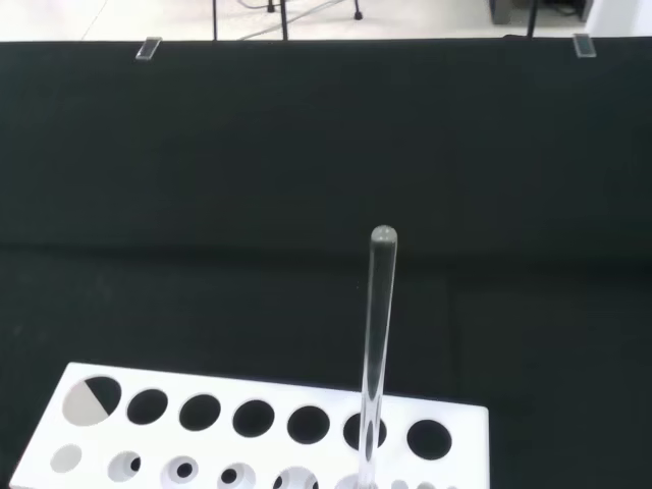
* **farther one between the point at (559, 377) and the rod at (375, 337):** The point at (559, 377)
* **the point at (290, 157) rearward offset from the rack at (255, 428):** 27 centimetres
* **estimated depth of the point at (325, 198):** 55 centimetres
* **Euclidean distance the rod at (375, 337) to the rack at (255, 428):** 15 centimetres
